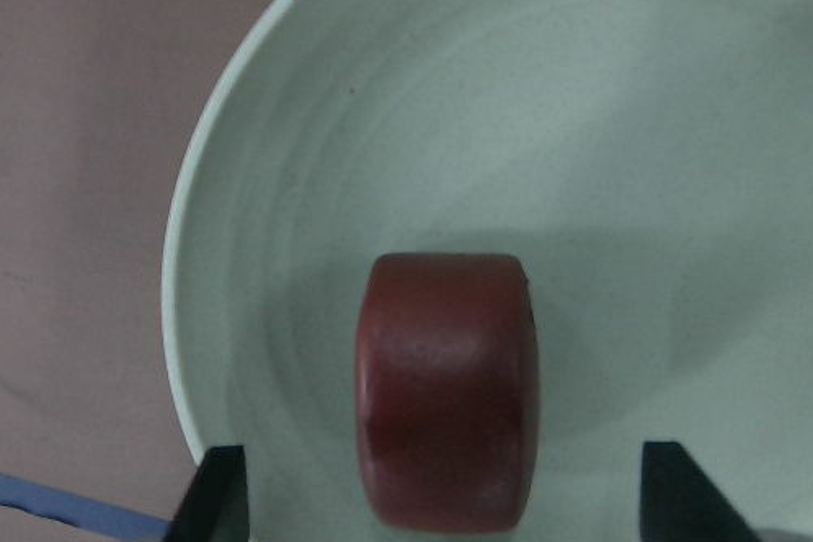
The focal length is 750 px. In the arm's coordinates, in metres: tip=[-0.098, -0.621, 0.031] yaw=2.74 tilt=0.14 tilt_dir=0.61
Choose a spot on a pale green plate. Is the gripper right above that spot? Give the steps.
Pale green plate: pixel (599, 57)
Spot straight below the gripper: (440, 471)
Gap right in the image ≈ 0.034 m
Gap up in the image ≈ 0.085 m
Image right, in the arm's axes = (cos(yaw), sin(yaw)) = (cos(2.74), sin(2.74)) = (-0.920, 0.391)
Image up, in the arm's axes = (-sin(yaw), cos(yaw)) = (-0.391, -0.920)
Move = gap right × image right + gap up × image up = 0.034 × (-0.920, 0.391) + 0.085 × (-0.391, -0.920) = (-0.065, -0.065) m
Target = tip + move = (-0.098, -0.621) + (-0.065, -0.065) = (-0.163, -0.686) m
Distance to move = √((-0.065)² + (-0.065)²) = 0.092 m
Lined up (within 0.02 m)? 0.092 ≥ 0.02, so no
